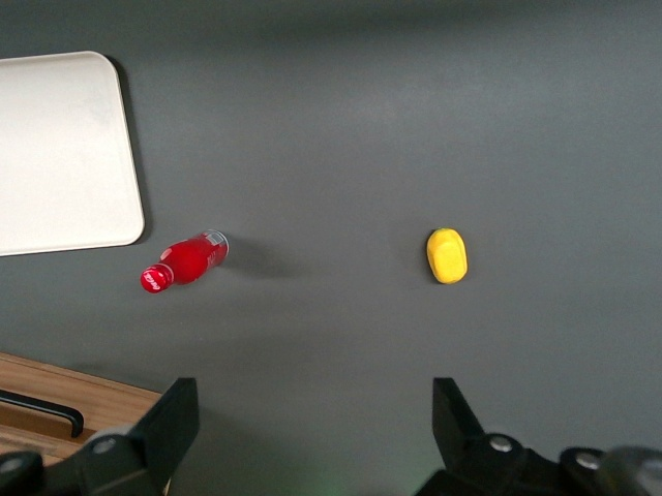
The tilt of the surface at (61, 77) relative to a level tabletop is 1°.
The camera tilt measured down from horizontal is 79°.
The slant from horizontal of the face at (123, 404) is 67°.
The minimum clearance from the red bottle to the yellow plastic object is 28 centimeters.
